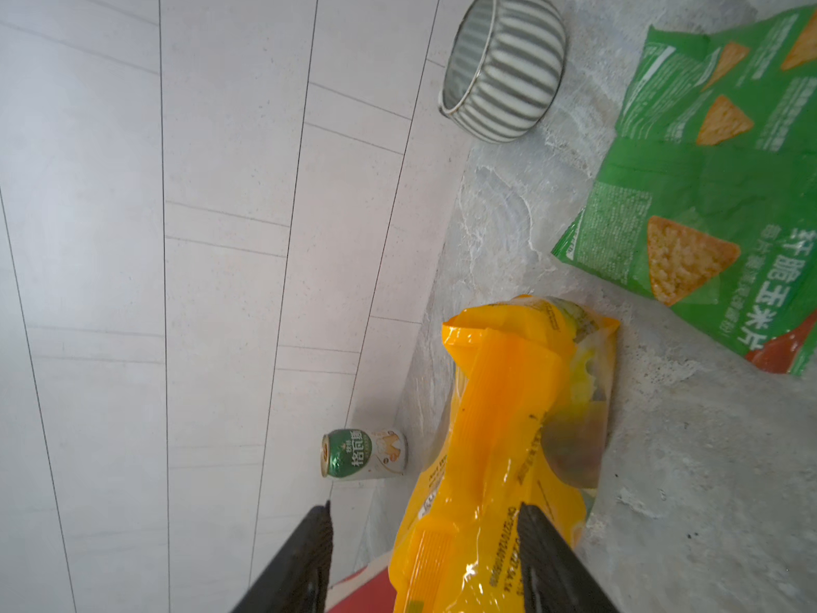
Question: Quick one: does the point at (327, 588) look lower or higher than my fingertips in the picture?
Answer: The point at (327, 588) is lower in the picture.

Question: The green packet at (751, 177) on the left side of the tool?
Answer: Nope.

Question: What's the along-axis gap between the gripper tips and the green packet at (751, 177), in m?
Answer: The green packet at (751, 177) is 0.085 m ahead.

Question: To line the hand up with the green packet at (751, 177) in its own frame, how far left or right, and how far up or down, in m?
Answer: It's 0.132 m right and 0.074 m up in the gripper's frame.

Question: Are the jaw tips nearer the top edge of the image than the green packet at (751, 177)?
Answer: Nope.

